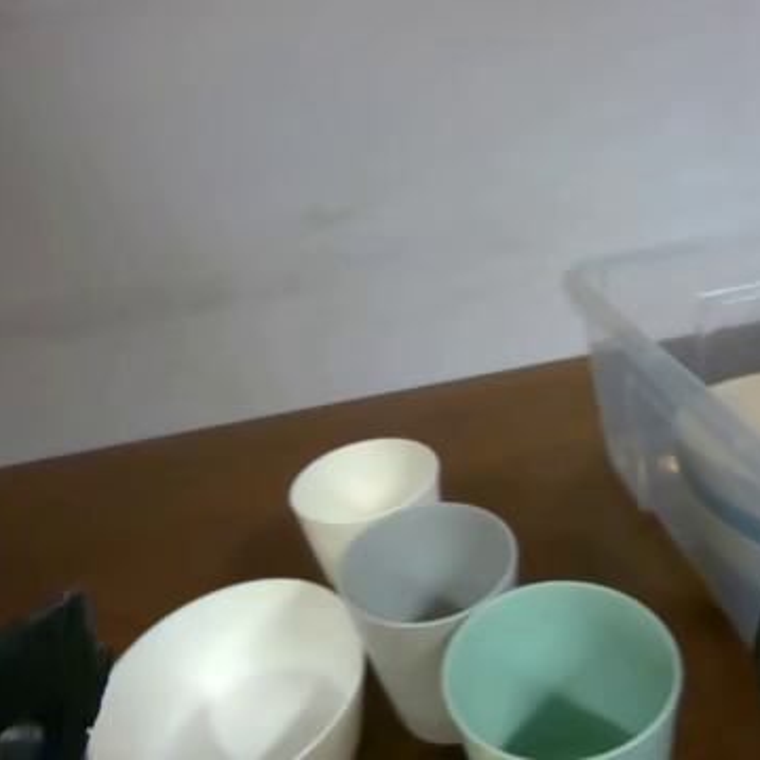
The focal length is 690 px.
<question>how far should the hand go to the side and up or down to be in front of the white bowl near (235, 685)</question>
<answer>0.103 m to the left / 0.221 m down</answer>
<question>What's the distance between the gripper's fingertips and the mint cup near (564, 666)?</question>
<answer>0.198 m</answer>
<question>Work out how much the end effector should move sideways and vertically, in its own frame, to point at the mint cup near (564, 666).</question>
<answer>0.051 m to the right / 0.148 m down</answer>
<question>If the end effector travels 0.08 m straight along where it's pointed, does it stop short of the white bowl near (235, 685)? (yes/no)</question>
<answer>yes</answer>
